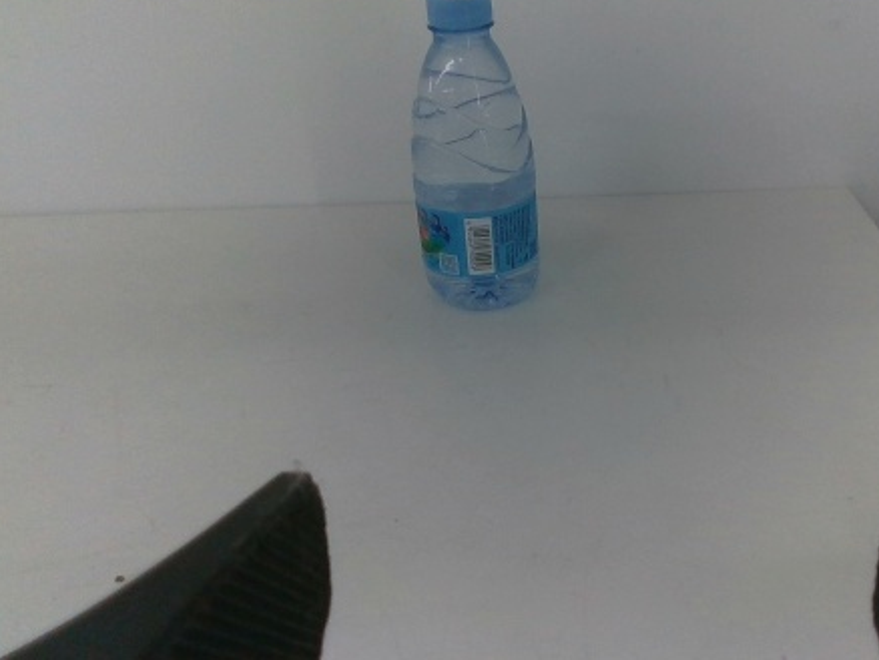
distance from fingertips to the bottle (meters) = 0.364
